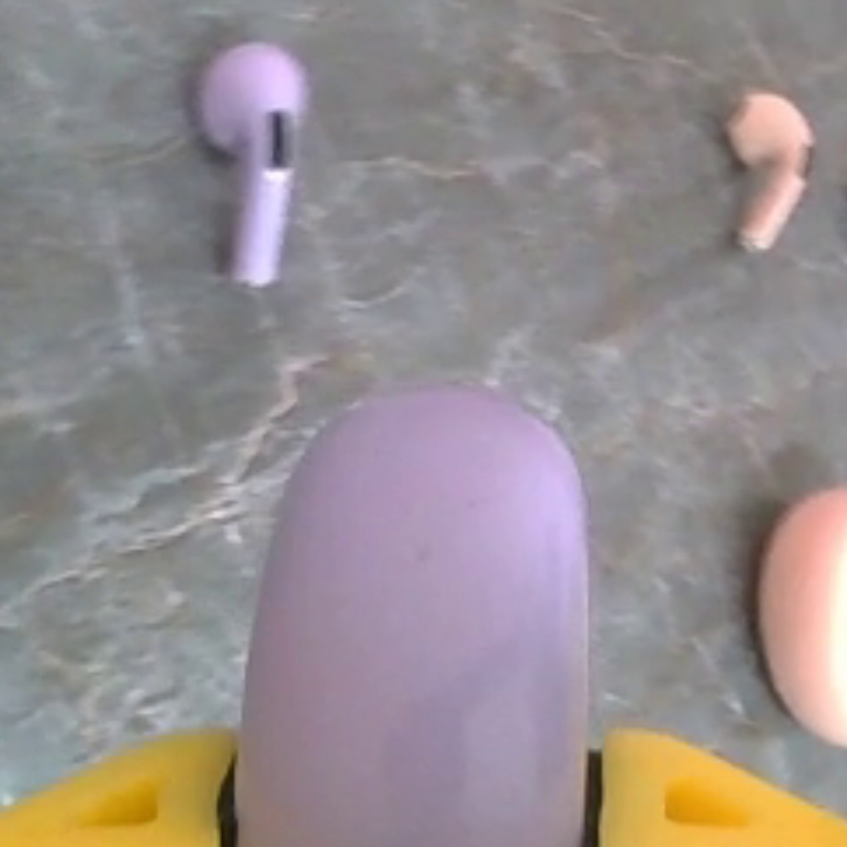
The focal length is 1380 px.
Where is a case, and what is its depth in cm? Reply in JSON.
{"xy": [411, 617], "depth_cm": 7.3}
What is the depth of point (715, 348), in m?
0.270
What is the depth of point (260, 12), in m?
0.201
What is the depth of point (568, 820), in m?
0.074
